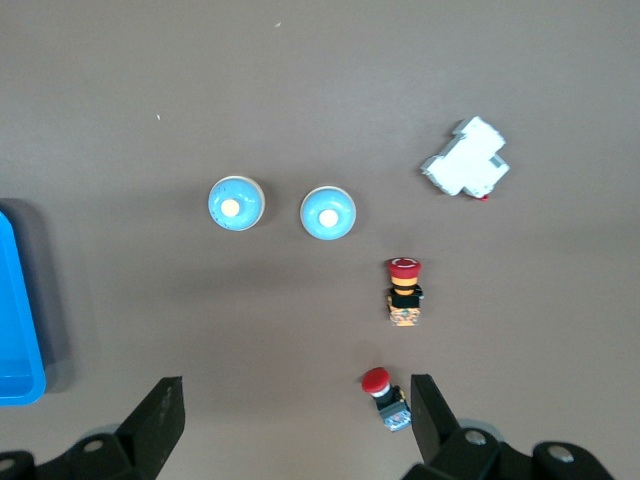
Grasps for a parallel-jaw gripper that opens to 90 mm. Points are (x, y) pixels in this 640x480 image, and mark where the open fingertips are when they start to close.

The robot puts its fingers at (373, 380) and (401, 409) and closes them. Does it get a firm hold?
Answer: No

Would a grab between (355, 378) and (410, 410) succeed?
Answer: Yes

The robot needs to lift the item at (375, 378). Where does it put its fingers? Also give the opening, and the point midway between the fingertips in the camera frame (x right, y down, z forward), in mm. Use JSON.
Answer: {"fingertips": [[368, 405], [407, 384]], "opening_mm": 59, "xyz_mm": [86, 201, 505]}

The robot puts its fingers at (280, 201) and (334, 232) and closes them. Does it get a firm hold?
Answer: No

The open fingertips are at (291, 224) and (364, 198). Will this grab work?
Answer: Yes

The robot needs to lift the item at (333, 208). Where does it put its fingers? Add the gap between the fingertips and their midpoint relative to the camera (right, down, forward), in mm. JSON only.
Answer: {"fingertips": [[292, 209], [362, 212]], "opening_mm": 80, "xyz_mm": [6, -35, 446]}

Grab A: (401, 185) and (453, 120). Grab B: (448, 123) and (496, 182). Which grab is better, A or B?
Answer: B

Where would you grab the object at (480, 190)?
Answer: [[461, 196], [478, 115]]

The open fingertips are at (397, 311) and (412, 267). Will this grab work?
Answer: No

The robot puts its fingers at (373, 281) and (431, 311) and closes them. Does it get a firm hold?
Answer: Yes

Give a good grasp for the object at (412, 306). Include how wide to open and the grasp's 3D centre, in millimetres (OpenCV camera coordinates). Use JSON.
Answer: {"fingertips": [[379, 290], [428, 288]], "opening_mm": 60, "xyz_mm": [99, 58, 470]}

